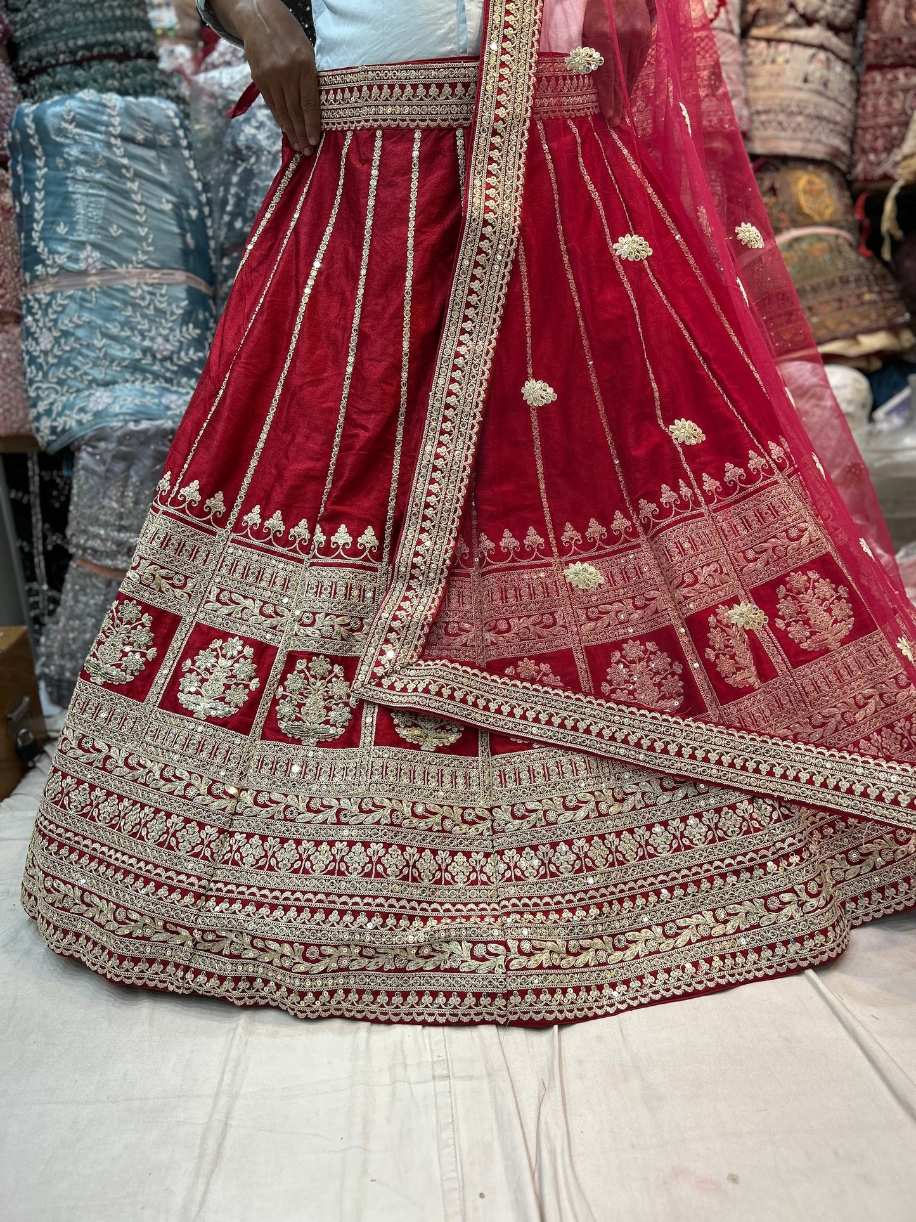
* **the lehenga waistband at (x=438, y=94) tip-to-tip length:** 34 cm
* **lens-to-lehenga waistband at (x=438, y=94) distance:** 172 cm
